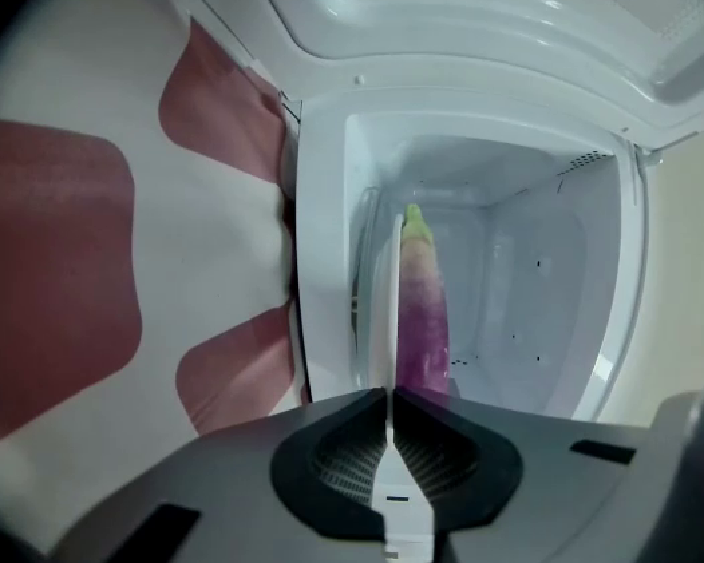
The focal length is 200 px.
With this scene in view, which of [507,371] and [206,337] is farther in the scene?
[507,371]

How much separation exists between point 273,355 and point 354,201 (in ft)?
0.363

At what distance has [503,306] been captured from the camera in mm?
256

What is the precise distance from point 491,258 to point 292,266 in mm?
315

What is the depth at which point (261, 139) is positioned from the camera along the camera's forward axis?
0.330ft

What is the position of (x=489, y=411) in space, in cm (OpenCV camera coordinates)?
(5.3, 5.2, 6.0)

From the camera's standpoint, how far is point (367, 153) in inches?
5.36

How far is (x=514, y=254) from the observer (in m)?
0.229

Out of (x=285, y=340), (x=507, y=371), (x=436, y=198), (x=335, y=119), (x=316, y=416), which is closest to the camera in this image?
(x=316, y=416)

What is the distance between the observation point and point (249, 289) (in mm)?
105

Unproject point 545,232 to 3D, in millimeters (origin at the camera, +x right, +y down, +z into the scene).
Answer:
(204, -55, 155)

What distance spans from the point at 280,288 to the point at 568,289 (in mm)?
243

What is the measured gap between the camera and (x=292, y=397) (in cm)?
13.9

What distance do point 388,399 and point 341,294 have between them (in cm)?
6.3

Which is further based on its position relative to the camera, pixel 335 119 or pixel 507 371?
pixel 507 371

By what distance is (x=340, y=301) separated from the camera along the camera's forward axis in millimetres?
116

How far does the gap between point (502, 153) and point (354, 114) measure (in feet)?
0.474

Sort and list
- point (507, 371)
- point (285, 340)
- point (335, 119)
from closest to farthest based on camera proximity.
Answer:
1. point (335, 119)
2. point (285, 340)
3. point (507, 371)

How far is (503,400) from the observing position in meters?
0.203

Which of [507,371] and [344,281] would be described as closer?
[344,281]

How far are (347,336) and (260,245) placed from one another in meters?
0.073

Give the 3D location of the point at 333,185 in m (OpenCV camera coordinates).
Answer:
(-0.011, -0.052, 0.105)

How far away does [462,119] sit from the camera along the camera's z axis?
0.276 ft
